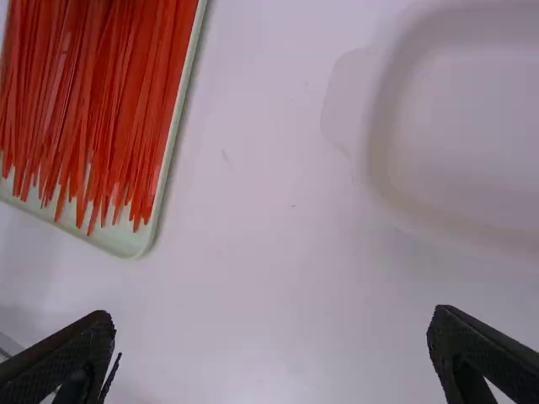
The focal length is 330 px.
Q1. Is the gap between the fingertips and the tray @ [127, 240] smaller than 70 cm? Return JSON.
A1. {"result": true}

